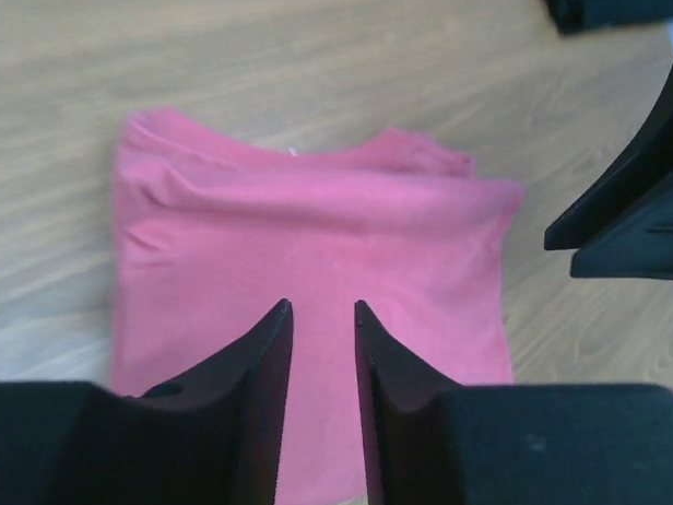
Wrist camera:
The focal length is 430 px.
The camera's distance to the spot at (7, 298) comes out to 8 inches.
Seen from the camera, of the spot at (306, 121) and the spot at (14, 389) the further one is the spot at (306, 121).
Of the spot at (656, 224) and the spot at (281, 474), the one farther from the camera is the spot at (281, 474).
